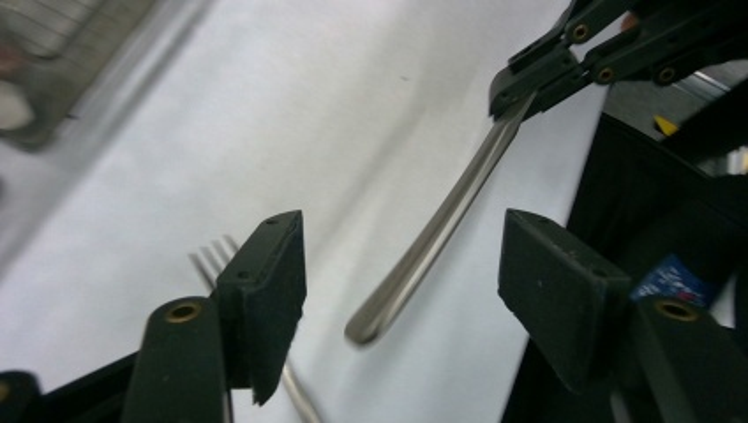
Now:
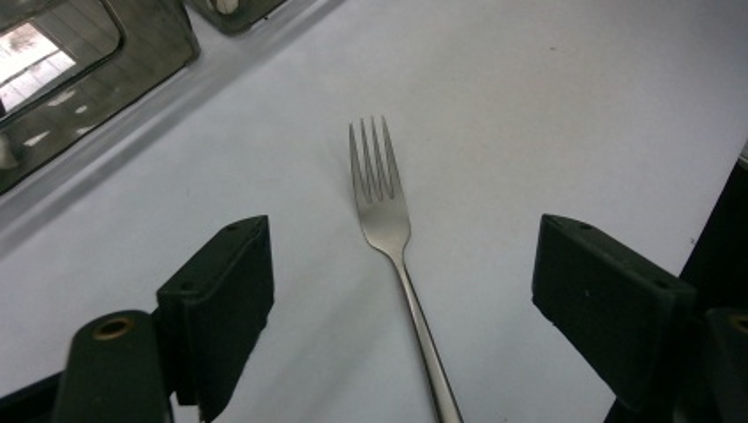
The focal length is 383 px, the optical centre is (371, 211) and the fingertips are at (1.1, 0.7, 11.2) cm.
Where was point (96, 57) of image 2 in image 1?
out of view
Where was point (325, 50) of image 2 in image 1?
[156, 142]
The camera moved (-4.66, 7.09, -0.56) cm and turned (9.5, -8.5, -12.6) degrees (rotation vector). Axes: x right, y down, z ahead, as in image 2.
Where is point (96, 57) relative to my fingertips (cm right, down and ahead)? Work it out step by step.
Same point in image 1: out of view, so can't triangulate
Depth by eye ≈ 16.0 cm
Right of the camera ≈ -11.7 cm
Down from the camera ≈ -6.5 cm
From the fingertips = (right, down, depth) − fingertips = (-11.7, -6.5, 16.0) − (1.1, 0.7, 11.2) = (-12.8, -7.2, 4.8) cm
Between the fingers? no
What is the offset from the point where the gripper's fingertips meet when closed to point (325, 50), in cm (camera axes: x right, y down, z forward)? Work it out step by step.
Same point in image 1: (156, 142)
Lens distortion: small
Corrected for the turn = (156, 142) rotated by (-9.5, 8.5, 12.6) degrees = (241, 173)
Disparity in y = 173 − 50 = 123 px
Pixels from centre = 173 − 211 = -38 px
Depth = (focal length × move down − pixels from centre × move ahead) / disparity = (383 × 7.09 − (-38) × (-0.56)) / 123 = (2715.47 − 21.28) / 123 = 2694.19 / 123 = 21.9 cm
Right of the camera = (x − centre x) × depth / focal length = (325 − 371) × 21.9 / 383 = -2.6 cm
Down from the camera = (y − centre y) × depth / focal length = (50 − 211) × 21.9 / 383 = -9.2 cm
From the fingertips = (right, down, depth) − fingertips = (-2.6, -9.2, 21.9) − (1.1, 0.7, 11.2) = (-3.7, -9.9, 10.7) cm
Between the fingers? no
